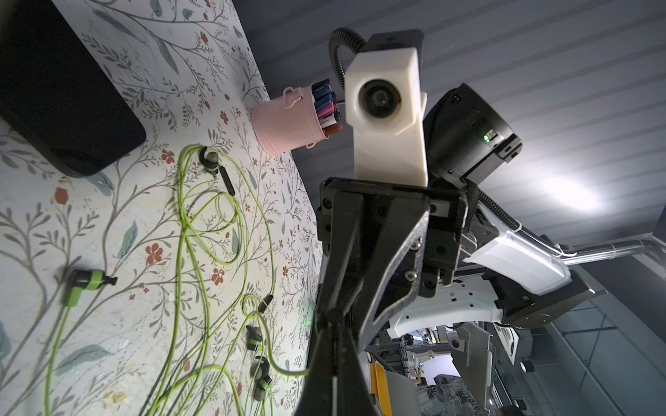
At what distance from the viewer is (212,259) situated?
0.26 m

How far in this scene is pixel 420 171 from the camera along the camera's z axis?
140 millimetres

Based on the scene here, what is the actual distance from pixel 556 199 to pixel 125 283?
91.3 centimetres

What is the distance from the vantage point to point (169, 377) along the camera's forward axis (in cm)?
18.5

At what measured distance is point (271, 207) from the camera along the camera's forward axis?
41.6 cm

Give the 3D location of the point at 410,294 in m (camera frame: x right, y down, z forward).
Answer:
(0.047, 0.048, 0.140)

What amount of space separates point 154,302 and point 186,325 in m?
0.04

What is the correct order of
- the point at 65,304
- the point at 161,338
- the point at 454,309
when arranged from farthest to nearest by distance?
the point at 454,309
the point at 161,338
the point at 65,304

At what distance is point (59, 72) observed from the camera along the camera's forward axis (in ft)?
0.51

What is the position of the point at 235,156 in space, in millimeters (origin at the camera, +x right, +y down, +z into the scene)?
(-142, -70, 340)

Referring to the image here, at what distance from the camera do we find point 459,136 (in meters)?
0.19

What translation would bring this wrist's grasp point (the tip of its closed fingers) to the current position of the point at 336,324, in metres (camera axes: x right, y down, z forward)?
(0.001, -0.007, -0.003)

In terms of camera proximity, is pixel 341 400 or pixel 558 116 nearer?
pixel 341 400

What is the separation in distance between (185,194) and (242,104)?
0.21m

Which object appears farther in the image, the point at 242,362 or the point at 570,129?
the point at 570,129

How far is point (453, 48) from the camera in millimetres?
500

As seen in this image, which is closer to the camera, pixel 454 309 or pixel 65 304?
pixel 65 304

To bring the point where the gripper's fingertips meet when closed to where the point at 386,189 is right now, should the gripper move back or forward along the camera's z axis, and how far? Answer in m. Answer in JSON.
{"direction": "forward", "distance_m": 0.052}

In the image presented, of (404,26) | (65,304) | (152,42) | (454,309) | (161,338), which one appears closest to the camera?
(65,304)

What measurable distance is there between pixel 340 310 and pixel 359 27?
0.56 metres

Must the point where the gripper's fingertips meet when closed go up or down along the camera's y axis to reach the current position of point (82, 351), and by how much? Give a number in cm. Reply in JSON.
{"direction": "down", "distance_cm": 3.1}

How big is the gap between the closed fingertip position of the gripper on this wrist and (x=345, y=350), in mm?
17

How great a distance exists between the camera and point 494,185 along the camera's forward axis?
64.0 centimetres

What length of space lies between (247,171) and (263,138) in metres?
0.09

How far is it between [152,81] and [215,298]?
215 millimetres

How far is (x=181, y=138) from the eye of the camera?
25.1cm

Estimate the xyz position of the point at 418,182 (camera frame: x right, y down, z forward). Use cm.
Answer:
(5.4, -1.5, 14.7)
